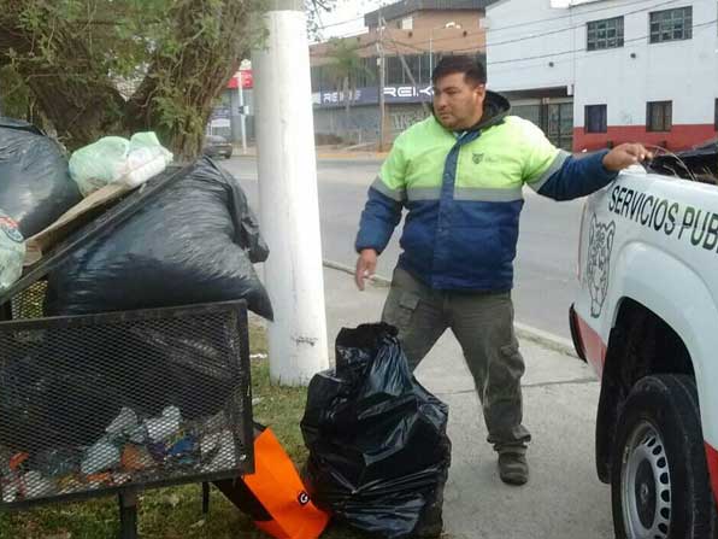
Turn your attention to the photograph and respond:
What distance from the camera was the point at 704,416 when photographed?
2.30 metres

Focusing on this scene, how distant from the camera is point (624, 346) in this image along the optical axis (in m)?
3.15

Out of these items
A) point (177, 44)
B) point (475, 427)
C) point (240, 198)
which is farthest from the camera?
point (475, 427)

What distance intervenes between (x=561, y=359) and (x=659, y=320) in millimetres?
3347

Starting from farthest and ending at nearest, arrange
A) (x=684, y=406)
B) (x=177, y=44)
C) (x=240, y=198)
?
1. (x=177, y=44)
2. (x=240, y=198)
3. (x=684, y=406)

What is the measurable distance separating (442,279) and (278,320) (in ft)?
5.61

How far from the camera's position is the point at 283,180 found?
518 centimetres

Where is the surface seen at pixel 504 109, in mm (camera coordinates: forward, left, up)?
(3966, -626, 691)

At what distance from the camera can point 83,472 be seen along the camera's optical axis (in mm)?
2802

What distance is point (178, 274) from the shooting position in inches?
110

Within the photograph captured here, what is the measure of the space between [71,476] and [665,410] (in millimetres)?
1762

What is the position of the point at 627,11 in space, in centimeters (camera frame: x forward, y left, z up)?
(3713, -1084, 1043)

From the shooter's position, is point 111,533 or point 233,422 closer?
point 233,422

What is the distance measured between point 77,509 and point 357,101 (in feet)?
209

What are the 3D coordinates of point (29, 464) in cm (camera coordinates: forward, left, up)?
(275, 98, -58)

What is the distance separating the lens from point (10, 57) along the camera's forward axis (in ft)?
15.2

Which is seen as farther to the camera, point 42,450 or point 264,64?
point 264,64

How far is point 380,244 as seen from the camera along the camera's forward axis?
3940 mm

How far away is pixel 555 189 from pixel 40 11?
7.65ft

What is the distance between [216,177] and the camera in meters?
3.07

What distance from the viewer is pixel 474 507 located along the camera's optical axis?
12.7 ft

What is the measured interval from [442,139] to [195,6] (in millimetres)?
1255

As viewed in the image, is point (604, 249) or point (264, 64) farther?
point (264, 64)
